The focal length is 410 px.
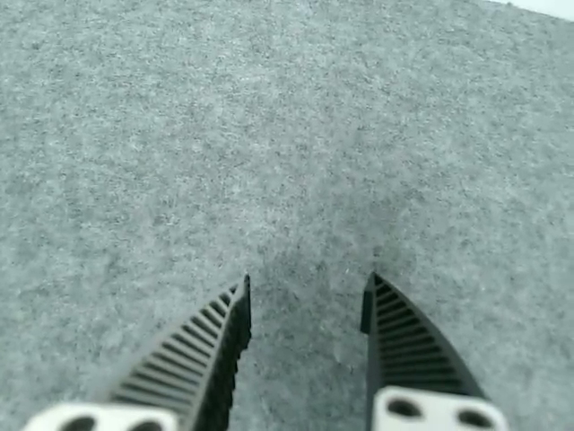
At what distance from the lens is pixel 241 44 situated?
21.3 centimetres

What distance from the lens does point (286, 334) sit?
0.564 feet

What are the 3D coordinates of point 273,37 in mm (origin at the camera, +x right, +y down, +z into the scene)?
(-2, -92, 216)

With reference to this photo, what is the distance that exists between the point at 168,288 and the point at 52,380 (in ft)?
0.18

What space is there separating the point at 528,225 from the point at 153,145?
178 mm

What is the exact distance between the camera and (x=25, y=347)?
0.16 m

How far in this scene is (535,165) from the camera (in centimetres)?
20.2

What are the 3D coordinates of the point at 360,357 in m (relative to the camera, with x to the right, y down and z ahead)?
(0.035, 0.061, 0.171)

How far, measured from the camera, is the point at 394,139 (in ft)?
0.66

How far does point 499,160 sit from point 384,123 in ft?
0.19

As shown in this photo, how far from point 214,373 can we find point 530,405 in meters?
0.15

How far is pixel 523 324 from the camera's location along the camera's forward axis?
0.18 m

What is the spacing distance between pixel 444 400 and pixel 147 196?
0.15 m

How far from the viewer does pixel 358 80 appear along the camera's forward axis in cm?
21.0

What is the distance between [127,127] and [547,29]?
231 millimetres

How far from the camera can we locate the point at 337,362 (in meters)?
0.17

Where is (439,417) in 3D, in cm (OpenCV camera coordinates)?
(2.9, 3.7, 7.3)

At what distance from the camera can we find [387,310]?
11.1 cm
